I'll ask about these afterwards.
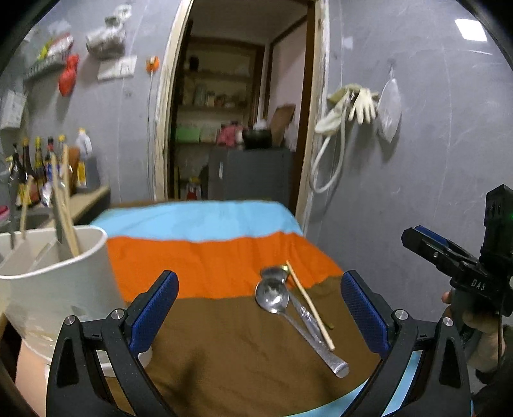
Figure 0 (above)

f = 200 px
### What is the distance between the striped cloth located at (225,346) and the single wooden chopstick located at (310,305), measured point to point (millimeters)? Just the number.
118

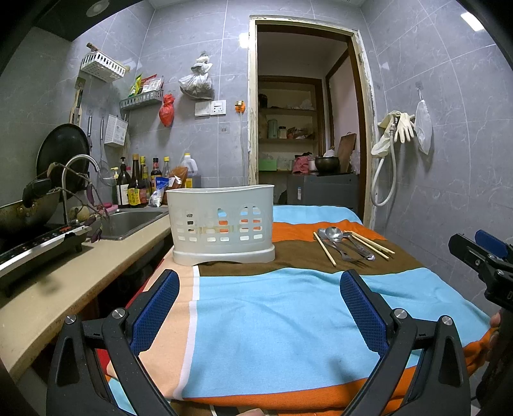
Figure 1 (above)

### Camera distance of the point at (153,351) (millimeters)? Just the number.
133

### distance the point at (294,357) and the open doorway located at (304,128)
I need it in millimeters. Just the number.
2469

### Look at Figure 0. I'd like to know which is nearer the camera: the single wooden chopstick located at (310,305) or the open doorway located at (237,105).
single wooden chopstick

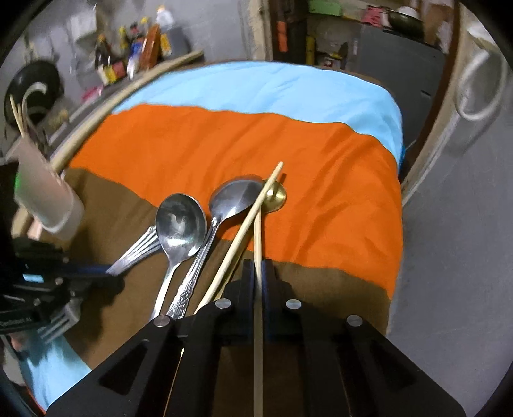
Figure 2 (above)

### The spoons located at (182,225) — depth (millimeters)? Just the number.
128

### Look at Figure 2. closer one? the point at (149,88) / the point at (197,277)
point at (197,277)

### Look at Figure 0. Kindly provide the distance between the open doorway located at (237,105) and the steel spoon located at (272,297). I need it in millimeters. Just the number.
2130

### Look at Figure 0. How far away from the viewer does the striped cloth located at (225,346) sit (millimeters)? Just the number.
163

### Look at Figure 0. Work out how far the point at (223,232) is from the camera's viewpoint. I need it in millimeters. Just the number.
393

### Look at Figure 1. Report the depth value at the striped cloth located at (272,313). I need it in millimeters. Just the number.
191

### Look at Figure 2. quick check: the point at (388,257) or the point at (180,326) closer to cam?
point at (180,326)

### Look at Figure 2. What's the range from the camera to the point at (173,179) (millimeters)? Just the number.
174

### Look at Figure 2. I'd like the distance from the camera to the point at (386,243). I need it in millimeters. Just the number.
127

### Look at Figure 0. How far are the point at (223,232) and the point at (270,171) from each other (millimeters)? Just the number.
980

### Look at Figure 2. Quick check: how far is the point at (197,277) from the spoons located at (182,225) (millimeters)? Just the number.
37

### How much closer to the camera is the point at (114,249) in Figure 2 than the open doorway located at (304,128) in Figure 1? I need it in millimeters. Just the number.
2077

